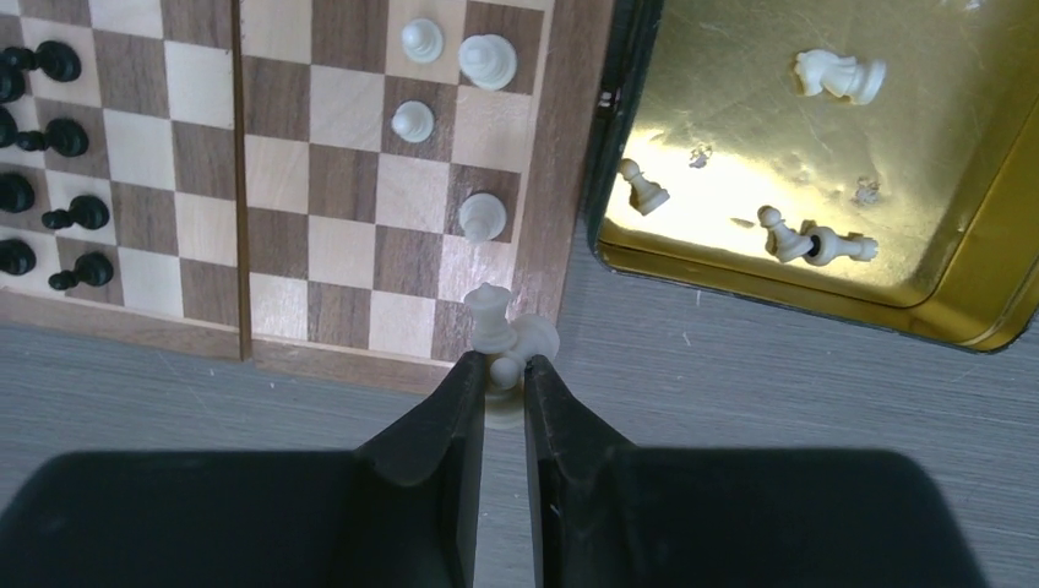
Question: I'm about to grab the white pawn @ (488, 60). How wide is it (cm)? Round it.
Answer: The white pawn @ (488, 60): about 2 centimeters.

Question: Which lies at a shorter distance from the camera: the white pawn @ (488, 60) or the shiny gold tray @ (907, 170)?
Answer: The white pawn is closer.

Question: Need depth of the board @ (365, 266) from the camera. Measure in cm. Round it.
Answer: Close to 24 centimeters.

